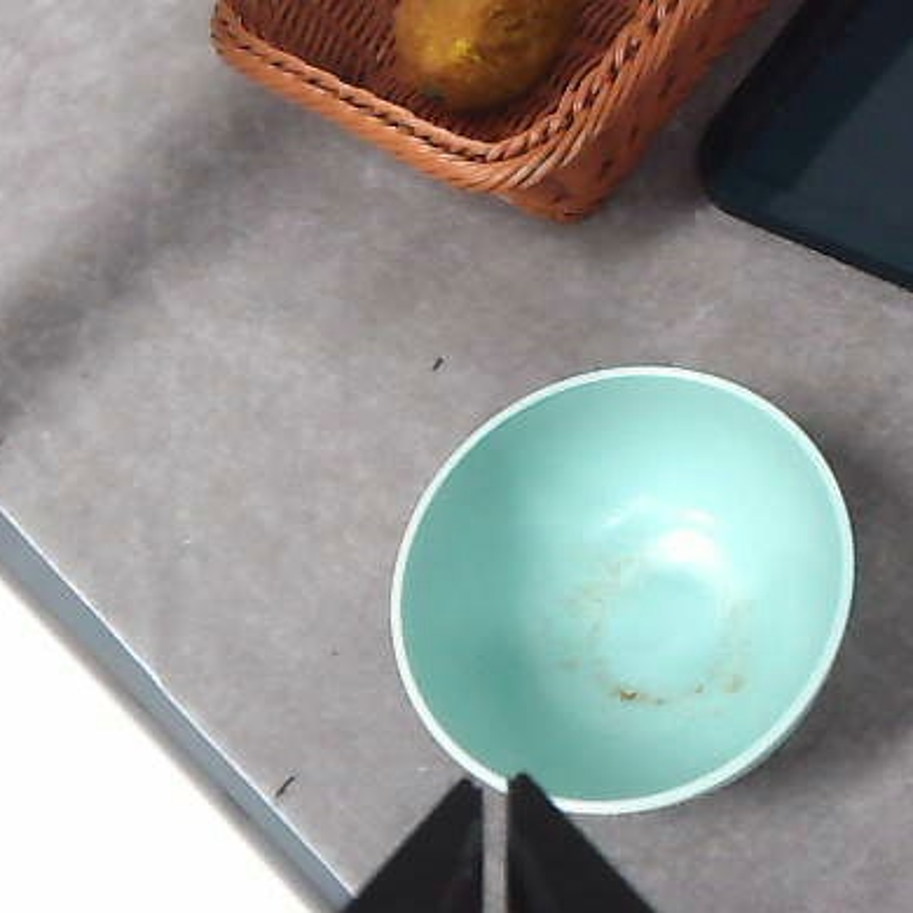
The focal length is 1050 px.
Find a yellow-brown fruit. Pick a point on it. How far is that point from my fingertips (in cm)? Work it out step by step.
Where the fingertips would meet: pixel (497, 812), depth ≈ 12.3 cm
Yellow-brown fruit: pixel (478, 43), depth ≈ 37.1 cm
Forward = object depth − fingertip depth = 37.1 − 12.3 = 24.8 cm
Right of the fingertips ≈ -0.5 cm
Down from the fingertips ≈ -21.0 cm
Total distance = √(forward² + right² + down²) = √(24.8² + (-0.5)² + (-21.0)²) = 32.5 cm
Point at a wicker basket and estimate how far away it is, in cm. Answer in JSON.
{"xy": [588, 118], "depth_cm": 32.1}
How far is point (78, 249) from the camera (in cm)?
48.6
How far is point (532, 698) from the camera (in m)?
0.304
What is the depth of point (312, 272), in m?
0.424
